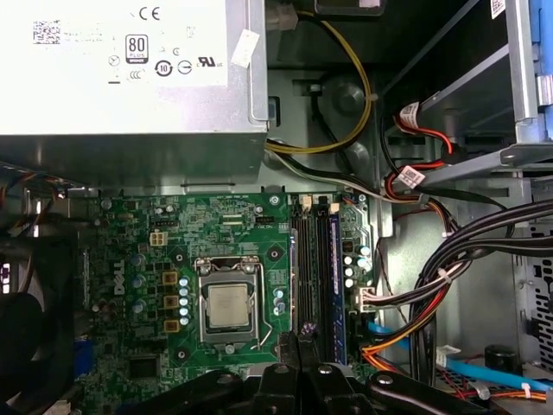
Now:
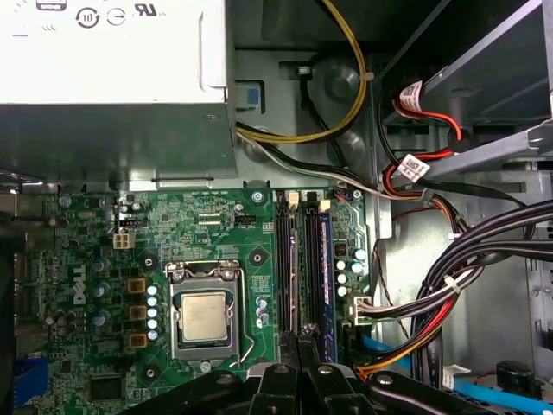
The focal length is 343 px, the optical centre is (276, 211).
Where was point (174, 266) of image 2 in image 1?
[202, 261]
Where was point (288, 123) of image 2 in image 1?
[300, 134]
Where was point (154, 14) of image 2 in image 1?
[213, 65]
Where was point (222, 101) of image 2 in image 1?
[265, 131]
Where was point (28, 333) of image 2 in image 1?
[79, 318]
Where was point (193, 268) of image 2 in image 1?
[219, 263]
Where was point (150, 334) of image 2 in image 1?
[182, 320]
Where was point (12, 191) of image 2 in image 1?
[60, 195]
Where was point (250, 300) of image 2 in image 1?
[268, 291]
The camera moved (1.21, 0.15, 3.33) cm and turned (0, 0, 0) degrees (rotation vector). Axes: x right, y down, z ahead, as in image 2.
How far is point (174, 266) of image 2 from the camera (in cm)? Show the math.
Same point in image 1: (202, 261)
Lens distortion: small
Without the rotation = (202, 261) rotated by (0, 0, 0) degrees = (202, 261)
Shift in x = 202 − 174 = 28 px
Pixels from centre = 202 − 276 = -74 px
Depth = (focal length × move right − pixels from centre × move ahead) / shift = (343 × 1.21 − (-74) × 3.33) / 28 = (415.03 − (-246.42)) / 28 = 661.45 / 28 = 23.6 cm
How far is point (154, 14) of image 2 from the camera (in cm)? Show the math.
Same point in image 1: (213, 65)
Lens distortion: small
Without the rotation = (213, 65) rotated by (0, 0, 0) degrees = (213, 65)
Shift in x = 213 − 154 = 59 px
Pixels from centre = 213 − 276 = -63 px
Depth = (focal length × move right − pixels from centre × move ahead) / shift = (343 × 1.21 − (-63) × 3.33) / 59 = (415.03 − (-209.79)) / 59 = 624.82 / 59 = 10.6 cm
